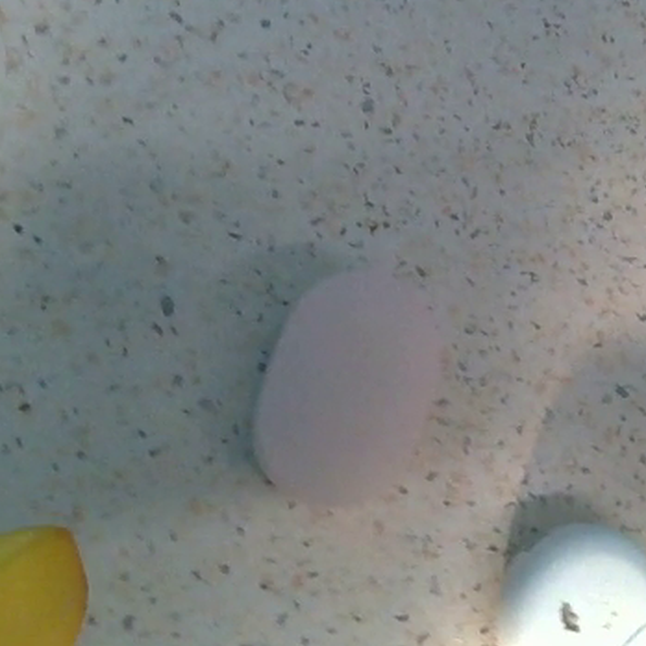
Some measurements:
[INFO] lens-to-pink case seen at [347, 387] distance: 197 mm
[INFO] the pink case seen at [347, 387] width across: 46 mm
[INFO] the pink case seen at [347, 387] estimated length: 68 mm
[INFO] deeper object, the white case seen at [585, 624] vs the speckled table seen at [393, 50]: the speckled table
